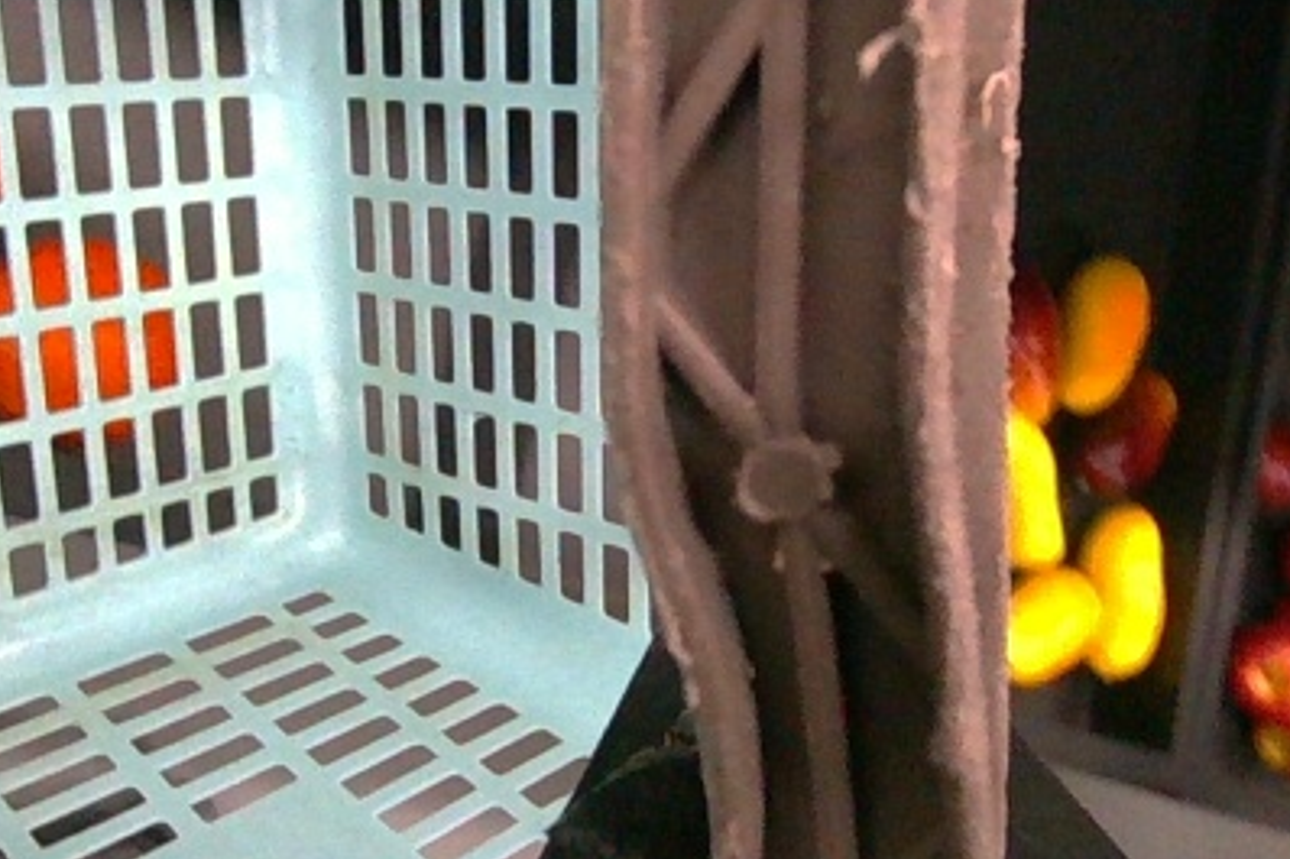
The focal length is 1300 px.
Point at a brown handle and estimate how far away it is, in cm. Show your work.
Position in the image: (818, 215)
Edge pixels: (601, 343), (1003, 343)
Size in pixels = 1003 - 601 = 402 px
Physical size ≈ 2.2 cm
Depth = focal length · physical size / size in pixels = 1300 · 2.2 / 402 = 7.1 cm
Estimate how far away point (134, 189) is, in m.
0.33
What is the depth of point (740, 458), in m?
0.07
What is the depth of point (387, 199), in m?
0.35
